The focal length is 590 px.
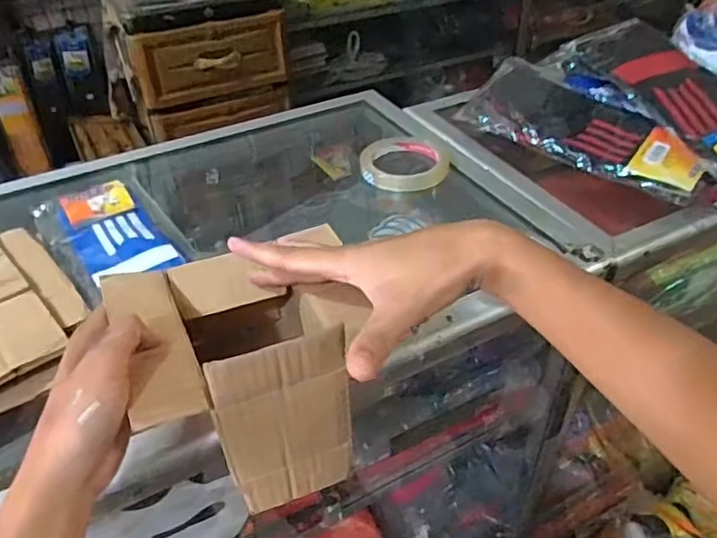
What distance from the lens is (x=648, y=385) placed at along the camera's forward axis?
0.990ft

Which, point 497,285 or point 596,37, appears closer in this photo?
point 497,285

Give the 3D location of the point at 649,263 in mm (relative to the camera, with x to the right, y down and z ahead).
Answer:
(291, -6, 590)

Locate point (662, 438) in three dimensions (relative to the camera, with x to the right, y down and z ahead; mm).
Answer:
(158, 88, 307)

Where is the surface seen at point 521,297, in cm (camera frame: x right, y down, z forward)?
(8.8, 1.5, 31.9)

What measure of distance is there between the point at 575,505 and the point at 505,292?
100.9 cm

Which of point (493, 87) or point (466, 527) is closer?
point (493, 87)

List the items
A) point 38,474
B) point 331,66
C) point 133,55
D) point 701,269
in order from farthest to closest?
point 331,66 → point 133,55 → point 701,269 → point 38,474

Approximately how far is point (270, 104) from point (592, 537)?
4.425ft

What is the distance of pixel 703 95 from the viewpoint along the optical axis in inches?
24.43

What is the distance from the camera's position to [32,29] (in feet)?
5.53

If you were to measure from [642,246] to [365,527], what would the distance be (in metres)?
0.42

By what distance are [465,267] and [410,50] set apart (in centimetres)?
192.9

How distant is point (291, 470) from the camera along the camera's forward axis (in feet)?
1.26

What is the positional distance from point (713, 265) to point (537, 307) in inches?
21.17

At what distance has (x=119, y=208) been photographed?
594mm

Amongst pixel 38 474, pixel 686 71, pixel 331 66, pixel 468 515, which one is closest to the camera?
pixel 38 474

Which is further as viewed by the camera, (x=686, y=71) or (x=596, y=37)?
(x=596, y=37)

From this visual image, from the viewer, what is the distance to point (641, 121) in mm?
643

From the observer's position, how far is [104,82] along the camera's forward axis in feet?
6.14

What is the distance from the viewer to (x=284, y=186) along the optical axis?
2156mm

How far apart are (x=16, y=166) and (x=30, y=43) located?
350 mm

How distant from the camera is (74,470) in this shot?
293 millimetres
